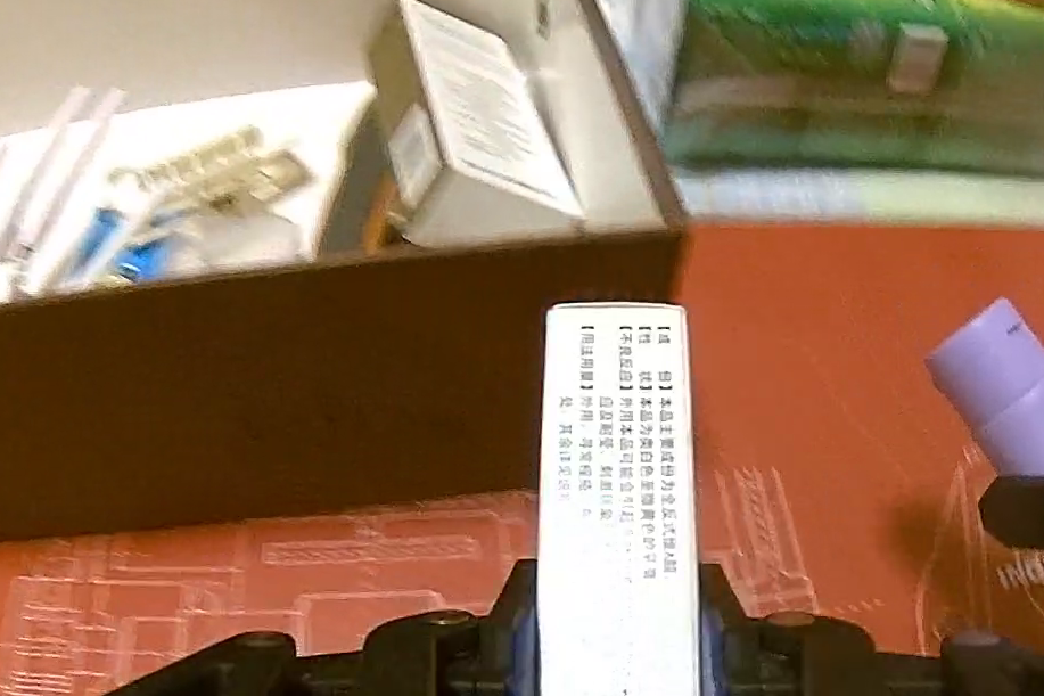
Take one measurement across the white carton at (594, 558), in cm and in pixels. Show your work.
Actual span ≈ 2.6 cm
Opposite edges: (537, 558), (697, 560)
Span in the image = √((697 - 537)² + (560 - 558)²) = 160 px
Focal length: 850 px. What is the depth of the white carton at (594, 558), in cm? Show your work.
Depth = focal length × actual span / span in the image = 850 × 2.6 / 160 = 13.8 cm
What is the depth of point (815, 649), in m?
0.10
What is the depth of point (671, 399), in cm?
14.6
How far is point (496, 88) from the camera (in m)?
0.35
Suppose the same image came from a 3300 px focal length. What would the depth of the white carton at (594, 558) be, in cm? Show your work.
Depth = focal length × actual span / span in the image = 3300 × 2.6 / 160 = 53.6 cm
